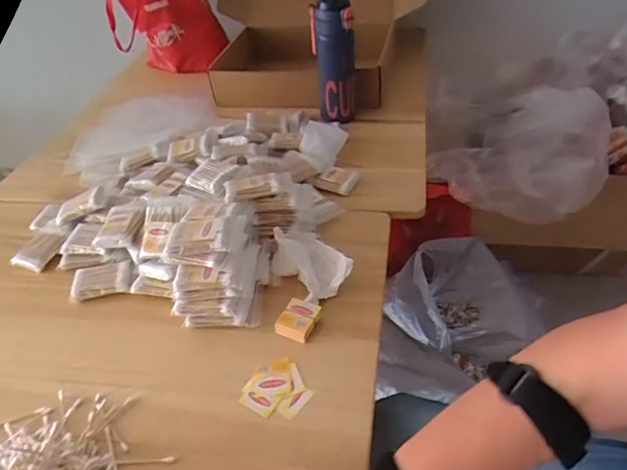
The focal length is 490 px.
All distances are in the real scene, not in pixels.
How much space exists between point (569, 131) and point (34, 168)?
1.050 metres

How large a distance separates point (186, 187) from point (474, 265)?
0.591 metres

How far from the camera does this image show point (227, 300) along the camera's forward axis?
1.909 ft

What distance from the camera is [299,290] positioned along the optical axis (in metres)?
0.635

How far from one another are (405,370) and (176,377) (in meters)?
0.491

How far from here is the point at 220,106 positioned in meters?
1.087

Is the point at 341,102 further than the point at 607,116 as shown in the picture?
No

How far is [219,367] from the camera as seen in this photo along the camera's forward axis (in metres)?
0.566

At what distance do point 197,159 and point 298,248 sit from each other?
0.310 m

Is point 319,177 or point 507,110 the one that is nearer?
point 319,177

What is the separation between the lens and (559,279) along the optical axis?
122.9 centimetres

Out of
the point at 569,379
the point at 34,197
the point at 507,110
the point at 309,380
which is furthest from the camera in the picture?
the point at 507,110

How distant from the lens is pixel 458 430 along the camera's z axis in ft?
1.133

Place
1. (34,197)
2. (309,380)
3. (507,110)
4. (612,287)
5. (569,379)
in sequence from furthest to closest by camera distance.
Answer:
(612,287), (507,110), (34,197), (309,380), (569,379)

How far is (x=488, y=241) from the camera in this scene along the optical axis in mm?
1097

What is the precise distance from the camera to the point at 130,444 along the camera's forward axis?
1.640ft

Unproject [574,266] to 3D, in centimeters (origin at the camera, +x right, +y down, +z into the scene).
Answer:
(61.1, 7.4, 114.6)

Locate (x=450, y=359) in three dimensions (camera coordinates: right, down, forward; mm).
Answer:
(272, 249, 975)

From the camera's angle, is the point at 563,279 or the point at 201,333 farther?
the point at 563,279

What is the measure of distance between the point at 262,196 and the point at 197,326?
0.189m

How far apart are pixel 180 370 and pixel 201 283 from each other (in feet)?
0.337

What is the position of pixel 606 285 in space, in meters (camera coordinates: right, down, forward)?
(0.730, 0.125, 1.220)

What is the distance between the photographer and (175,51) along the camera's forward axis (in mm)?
1168
